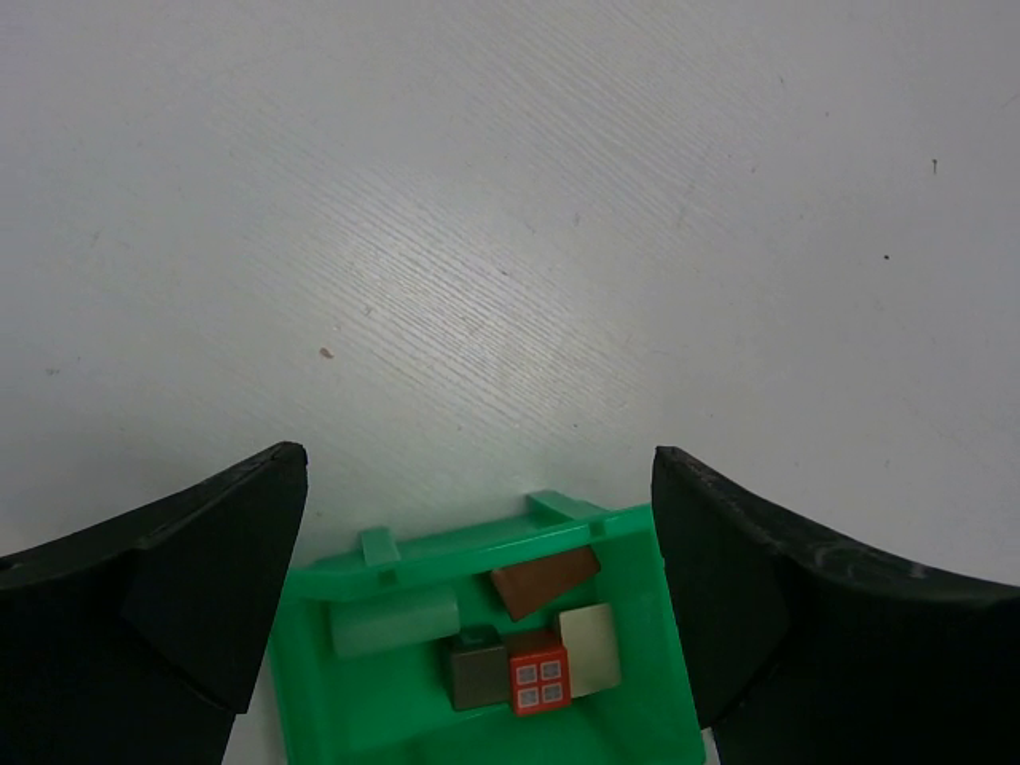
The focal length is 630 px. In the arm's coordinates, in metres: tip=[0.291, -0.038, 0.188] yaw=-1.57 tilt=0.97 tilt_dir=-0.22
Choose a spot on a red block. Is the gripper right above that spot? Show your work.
Red block: pixel (539, 670)
Spot straight below the gripper: (383, 436)
Offset right in the image: about 0.074 m
Offset up in the image: about -0.113 m
Image right, in the arm's axes = (cos(yaw), sin(yaw)) = (cos(-1.57), sin(-1.57)) = (0.001, -1.000)
Image up, in the arm's axes = (-sin(yaw), cos(yaw)) = (1.000, 0.001)
Move = offset right * image right + offset up * image up = 0.074 * (0.001, -1.000) + (-0.113) * (1.000, 0.001) = (-0.113, -0.074) m
Goal = tip + move = (0.291, -0.038) + (-0.113, -0.074) = (0.178, -0.112) m
Length of the move = sqrt((-0.113)^2 + (-0.074)^2) = 0.135 m
Lined up (within 0.02 m)? 0.135 >= 0.02, so no
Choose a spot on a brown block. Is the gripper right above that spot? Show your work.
Brown block: pixel (529, 585)
Spot straight below the gripper: (383, 436)
Offset right in the image: about 0.070 m
Offset up in the image: about -0.073 m
Image right, in the arm's axes = (cos(yaw), sin(yaw)) = (cos(-1.57), sin(-1.57)) = (0.001, -1.000)
Image up, in the arm's axes = (-sin(yaw), cos(yaw)) = (1.000, 0.001)
Move = offset right * image right + offset up * image up = 0.070 * (0.001, -1.000) + (-0.073) * (1.000, 0.001) = (-0.073, -0.070) m
Goal = tip + move = (0.291, -0.038) + (-0.073, -0.070) = (0.218, -0.108) m
Length of the move = sqrt((-0.073)^2 + (-0.070)^2) = 0.101 m
Lined up (within 0.02 m)? 0.101 >= 0.02, so no
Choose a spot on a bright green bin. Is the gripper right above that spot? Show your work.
Bright green bin: pixel (370, 708)
Spot straight below the gripper: (383, 436)
Offset right in the image: about -0.004 m
Offset up in the image: about -0.137 m
Image right, in the arm's axes = (cos(yaw), sin(yaw)) = (cos(-1.57), sin(-1.57)) = (0.001, -1.000)
Image up, in the arm's axes = (-sin(yaw), cos(yaw)) = (1.000, 0.001)
Move = offset right * image right + offset up * image up = -0.004 * (0.001, -1.000) + (-0.137) * (1.000, 0.001) = (-0.137, 0.004) m
Goal = tip + move = (0.291, -0.038) + (-0.137, 0.004) = (0.154, -0.034) m
Length of the move = sqrt((-0.137)^2 + 0.004^2) = 0.137 m
Lined up (within 0.02 m)? 0.137 >= 0.02, so no
